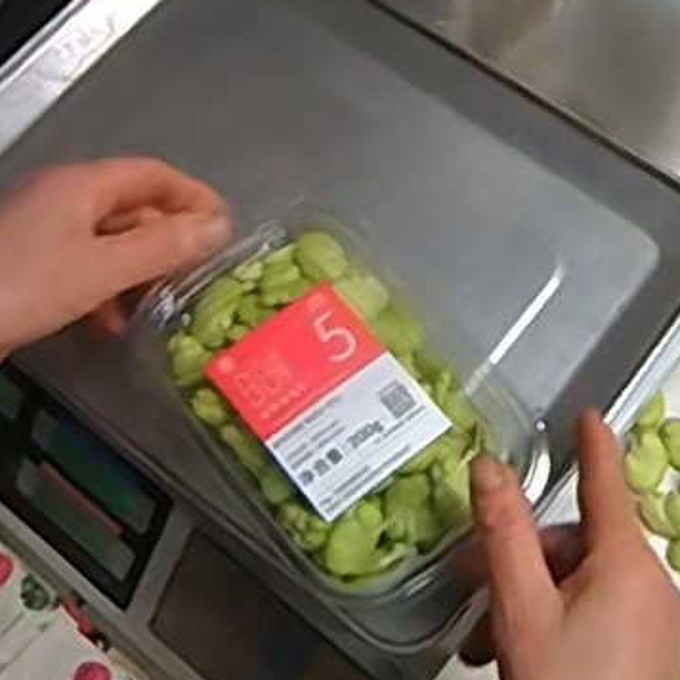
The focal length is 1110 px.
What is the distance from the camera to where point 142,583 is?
1.735ft

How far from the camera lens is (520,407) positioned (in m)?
0.463

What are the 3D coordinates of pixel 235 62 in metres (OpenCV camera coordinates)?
(-0.051, -0.138, 0.551)

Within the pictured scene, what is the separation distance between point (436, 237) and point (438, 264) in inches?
0.55

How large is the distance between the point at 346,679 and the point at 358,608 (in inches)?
2.40

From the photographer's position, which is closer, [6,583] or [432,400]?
[432,400]

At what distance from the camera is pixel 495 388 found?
46.5 centimetres

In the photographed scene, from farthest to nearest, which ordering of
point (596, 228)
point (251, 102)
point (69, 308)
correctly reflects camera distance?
point (251, 102) → point (596, 228) → point (69, 308)

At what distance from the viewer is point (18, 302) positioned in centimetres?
40.4

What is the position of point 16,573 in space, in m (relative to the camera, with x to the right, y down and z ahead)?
(-0.161, 0.117, 0.578)

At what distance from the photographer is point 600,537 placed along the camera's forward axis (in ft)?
1.235

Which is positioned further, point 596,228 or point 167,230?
point 596,228

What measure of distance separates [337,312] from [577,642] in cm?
16.4

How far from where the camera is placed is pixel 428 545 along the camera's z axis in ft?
1.361

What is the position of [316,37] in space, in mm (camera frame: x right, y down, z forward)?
(-12, -150, 546)

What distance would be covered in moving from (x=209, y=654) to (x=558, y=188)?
265 millimetres

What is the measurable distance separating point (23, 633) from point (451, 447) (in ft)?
0.850

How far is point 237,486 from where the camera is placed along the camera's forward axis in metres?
0.445

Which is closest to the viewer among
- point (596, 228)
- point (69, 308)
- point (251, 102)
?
point (69, 308)

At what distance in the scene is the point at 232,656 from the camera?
0.510 metres

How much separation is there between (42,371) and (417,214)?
0.582ft

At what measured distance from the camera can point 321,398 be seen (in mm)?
435

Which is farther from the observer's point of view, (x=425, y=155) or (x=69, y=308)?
(x=425, y=155)
